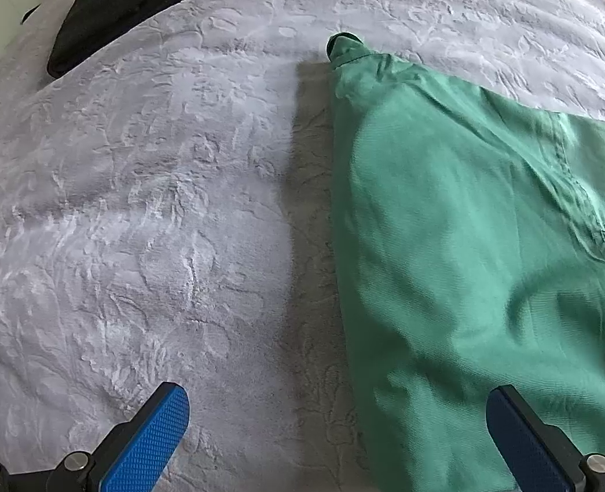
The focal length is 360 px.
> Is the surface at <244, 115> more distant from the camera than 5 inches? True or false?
True
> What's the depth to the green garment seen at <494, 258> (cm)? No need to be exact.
About 20 centimeters.
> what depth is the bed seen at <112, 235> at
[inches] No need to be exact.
It's about 11 inches away.
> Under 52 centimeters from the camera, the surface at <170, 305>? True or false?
True
